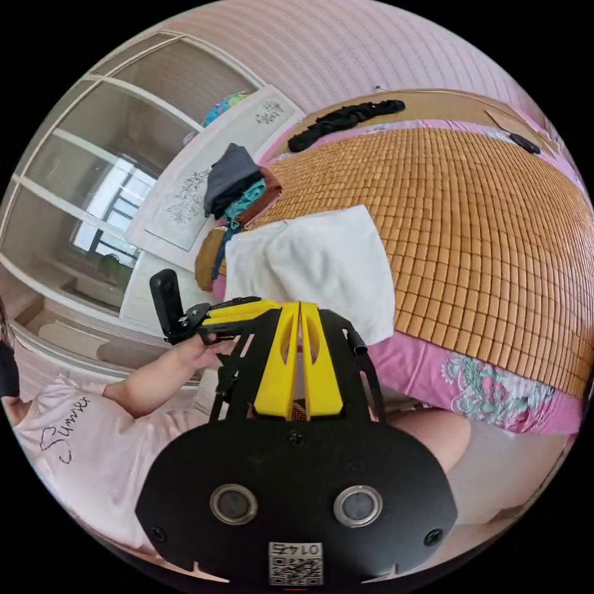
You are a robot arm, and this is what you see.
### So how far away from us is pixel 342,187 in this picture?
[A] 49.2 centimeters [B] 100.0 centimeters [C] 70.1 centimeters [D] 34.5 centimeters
[A]

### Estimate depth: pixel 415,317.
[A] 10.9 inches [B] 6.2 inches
[A]

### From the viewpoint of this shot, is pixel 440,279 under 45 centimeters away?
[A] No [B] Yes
[B]

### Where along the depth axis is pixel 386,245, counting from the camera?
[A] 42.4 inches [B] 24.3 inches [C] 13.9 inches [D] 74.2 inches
[C]

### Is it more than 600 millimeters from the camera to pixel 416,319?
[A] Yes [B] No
[B]

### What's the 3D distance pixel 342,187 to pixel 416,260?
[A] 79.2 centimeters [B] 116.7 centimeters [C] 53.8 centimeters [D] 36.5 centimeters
[D]

